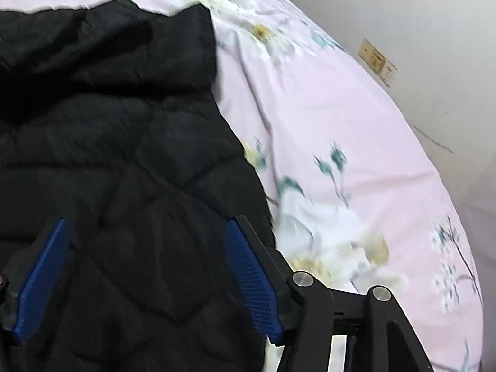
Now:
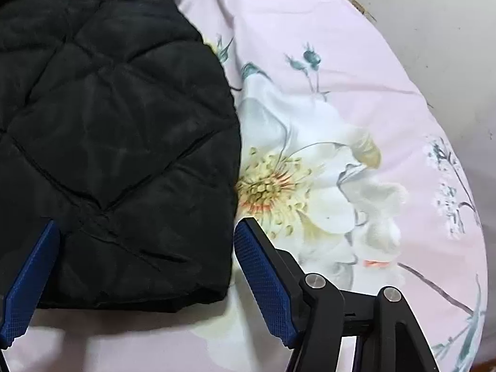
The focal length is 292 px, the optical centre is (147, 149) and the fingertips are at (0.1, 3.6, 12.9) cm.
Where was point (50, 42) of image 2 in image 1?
[114, 164]
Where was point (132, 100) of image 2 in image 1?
[193, 233]
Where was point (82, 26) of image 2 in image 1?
[139, 141]
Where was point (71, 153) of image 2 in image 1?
[147, 278]
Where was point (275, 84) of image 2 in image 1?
[306, 195]
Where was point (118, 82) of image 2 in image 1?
[180, 213]
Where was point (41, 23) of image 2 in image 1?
[102, 140]
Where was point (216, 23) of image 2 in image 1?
[254, 127]
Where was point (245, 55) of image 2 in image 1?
[281, 168]
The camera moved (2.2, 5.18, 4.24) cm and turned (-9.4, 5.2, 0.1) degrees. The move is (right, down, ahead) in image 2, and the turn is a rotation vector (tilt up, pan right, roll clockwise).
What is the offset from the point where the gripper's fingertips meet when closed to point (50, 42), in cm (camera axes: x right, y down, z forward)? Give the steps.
In image 1: (114, 164)
Lens distortion: too large to triangulate
Depth by eye ~ 20.2 cm
Right of the camera ~ -7.3 cm
Down from the camera ~ -8.1 cm
Offset = (right, down, depth) - fingertips = (-7.3, -8.1, 20.2) - (0.1, 3.6, 12.9) = (-7.4, -11.7, 7.3) cm
If I closed now, would that point be between the fingertips? no
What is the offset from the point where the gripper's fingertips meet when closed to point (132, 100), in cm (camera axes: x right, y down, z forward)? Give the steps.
In image 1: (193, 233)
Lens distortion: small
Corrected for the turn = (193, 233) rotated by (9.4, -5.2, -0.1) degrees = (165, 182)
Shift in y = 182 - 100 = 82 px
Pixels from centre = 182 - 149 = 33 px
Depth = (focal length * move down - pixels from centre * move ahead) / shift = (292 * 5.18 - 33 * 4.24) / 82 = (1512.56 - 139.92) / 82 = 1372.64 / 82 = 16.7 cm
Right of the camera = (x - centre x) * depth / focal length = (132 - 147) * 16.7 / 292 = -0.9 cm
Down from the camera = (y - centre y) * depth / focal length = (100 - 149) * 16.7 / 292 = -2.8 cm
Offset = (right, down, depth) - fingertips = (-0.9, -2.8, 16.7) - (0.1, 3.6, 12.9) = (-1.0, -6.4, 3.8) cm
If I closed now, would that point be between the fingertips? no
